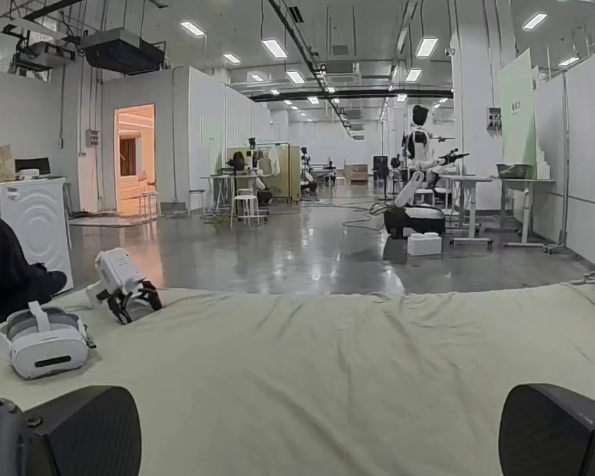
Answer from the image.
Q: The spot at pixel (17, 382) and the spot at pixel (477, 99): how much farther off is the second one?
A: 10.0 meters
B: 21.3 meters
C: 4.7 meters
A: C: 4.7 meters
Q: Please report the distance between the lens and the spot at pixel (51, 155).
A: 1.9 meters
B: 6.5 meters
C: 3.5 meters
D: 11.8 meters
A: B: 6.5 meters
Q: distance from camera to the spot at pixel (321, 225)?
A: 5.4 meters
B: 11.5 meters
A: A: 5.4 meters
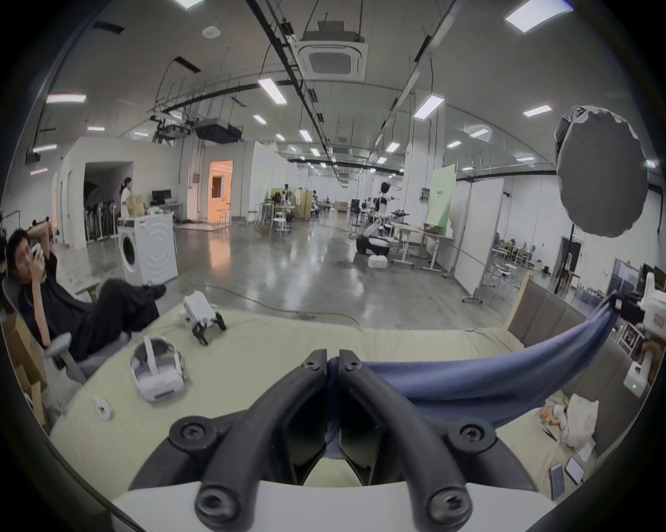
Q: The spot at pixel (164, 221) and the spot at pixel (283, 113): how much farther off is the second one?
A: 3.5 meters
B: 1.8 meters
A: A: 3.5 meters
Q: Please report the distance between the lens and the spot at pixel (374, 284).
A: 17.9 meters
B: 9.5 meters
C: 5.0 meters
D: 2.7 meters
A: D: 2.7 meters
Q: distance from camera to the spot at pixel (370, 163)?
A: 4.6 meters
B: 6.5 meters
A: B: 6.5 meters
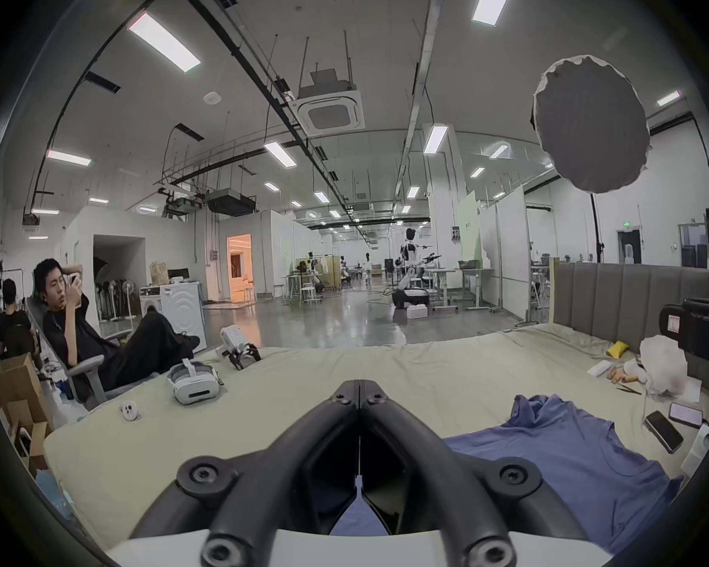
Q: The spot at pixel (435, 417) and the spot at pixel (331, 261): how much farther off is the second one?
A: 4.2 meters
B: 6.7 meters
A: B: 6.7 meters
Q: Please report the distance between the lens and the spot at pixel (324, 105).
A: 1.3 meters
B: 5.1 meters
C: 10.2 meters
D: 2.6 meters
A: D: 2.6 meters
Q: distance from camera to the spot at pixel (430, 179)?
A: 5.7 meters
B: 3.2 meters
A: A: 5.7 meters
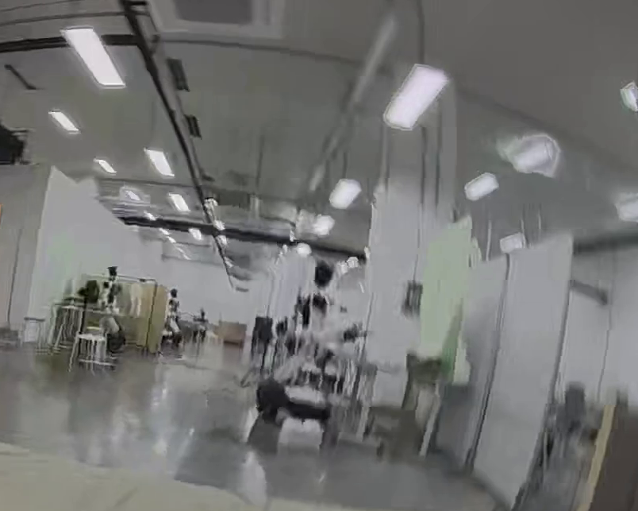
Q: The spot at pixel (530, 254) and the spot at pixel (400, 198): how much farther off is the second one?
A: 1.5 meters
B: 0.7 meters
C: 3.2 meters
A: C: 3.2 meters
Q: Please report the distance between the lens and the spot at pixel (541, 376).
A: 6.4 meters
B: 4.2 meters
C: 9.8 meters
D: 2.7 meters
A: D: 2.7 meters
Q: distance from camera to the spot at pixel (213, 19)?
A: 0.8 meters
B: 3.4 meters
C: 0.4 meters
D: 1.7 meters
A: B: 3.4 meters
